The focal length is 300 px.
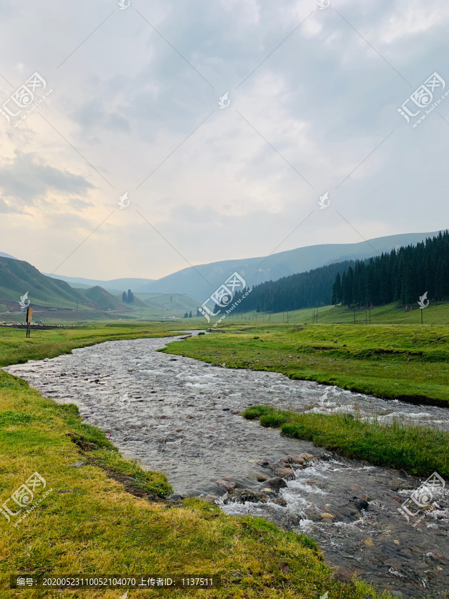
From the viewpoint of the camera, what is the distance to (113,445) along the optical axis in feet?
45.3

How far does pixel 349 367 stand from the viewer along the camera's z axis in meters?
34.8

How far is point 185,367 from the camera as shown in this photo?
37.2m

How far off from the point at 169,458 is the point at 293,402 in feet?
39.0

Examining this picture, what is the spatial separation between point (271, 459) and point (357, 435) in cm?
485

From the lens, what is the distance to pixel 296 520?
8750 mm

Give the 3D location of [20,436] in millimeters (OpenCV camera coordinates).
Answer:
(-8376, 5607, 12219)

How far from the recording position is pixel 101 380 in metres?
28.7

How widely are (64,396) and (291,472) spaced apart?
1809 centimetres

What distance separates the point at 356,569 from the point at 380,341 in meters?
48.6

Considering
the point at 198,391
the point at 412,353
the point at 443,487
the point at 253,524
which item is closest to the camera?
the point at 253,524

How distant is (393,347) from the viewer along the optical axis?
4319cm

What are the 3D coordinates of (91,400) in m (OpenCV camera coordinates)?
(-9.68, 7.33, 21.67)

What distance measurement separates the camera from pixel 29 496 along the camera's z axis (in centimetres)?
817

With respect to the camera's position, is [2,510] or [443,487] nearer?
[2,510]

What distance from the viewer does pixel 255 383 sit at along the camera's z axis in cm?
2830

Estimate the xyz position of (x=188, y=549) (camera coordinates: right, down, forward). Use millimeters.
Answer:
(-805, 5598, 6676)

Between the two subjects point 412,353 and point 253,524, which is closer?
point 253,524

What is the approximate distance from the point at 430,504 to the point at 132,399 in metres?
18.3

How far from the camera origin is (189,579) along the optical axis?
19.0 ft

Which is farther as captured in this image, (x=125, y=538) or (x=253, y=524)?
(x=253, y=524)

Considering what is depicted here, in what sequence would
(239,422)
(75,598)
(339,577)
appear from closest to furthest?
(75,598)
(339,577)
(239,422)

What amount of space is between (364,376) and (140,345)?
50.8 meters
